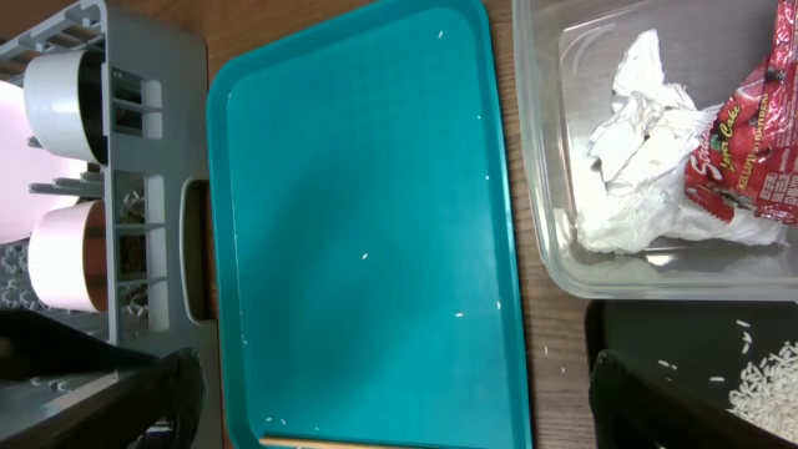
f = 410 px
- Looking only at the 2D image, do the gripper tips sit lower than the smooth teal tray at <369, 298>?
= yes
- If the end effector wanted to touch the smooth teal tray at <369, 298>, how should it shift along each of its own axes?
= left 2.4 cm, then down 13.5 cm, then forward 22.1 cm
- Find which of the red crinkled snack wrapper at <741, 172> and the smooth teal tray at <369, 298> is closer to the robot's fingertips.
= red crinkled snack wrapper
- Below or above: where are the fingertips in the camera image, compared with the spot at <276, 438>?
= above
